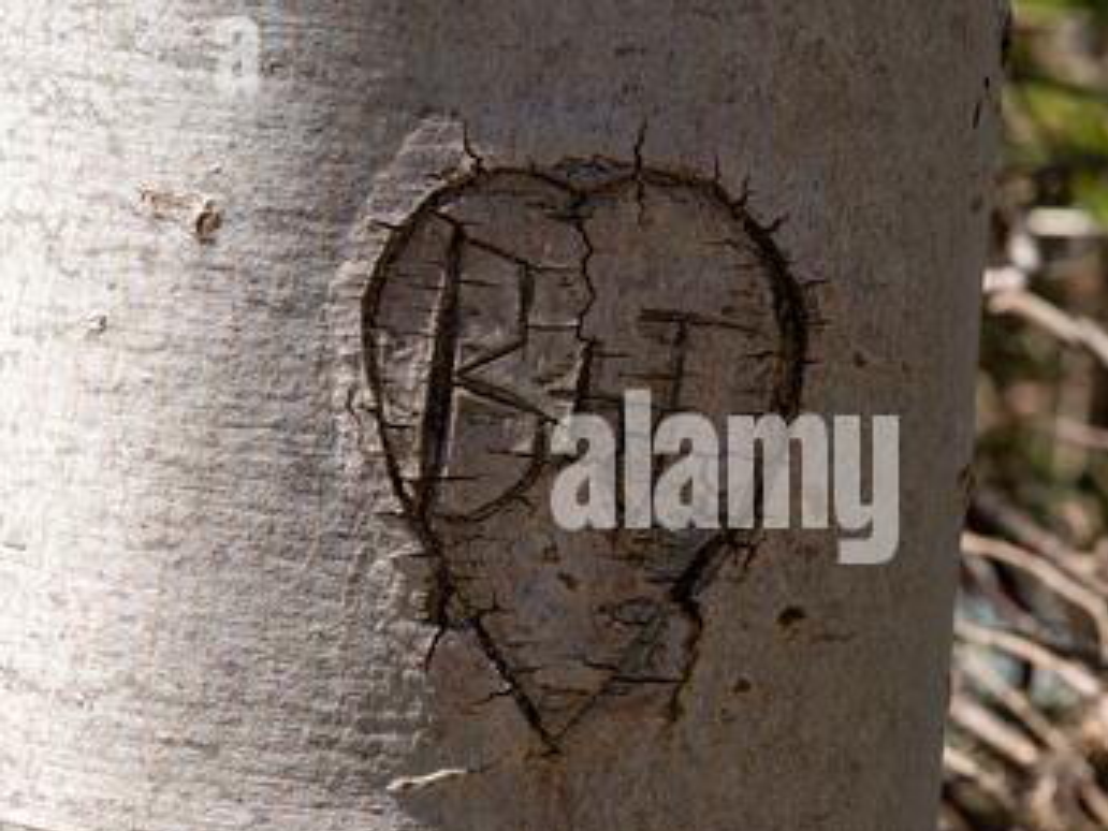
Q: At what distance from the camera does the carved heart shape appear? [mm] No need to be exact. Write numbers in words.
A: Nine hundred ninety millimetres.
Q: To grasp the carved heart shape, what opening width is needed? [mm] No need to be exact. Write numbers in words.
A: One hundred fifteen millimetres.
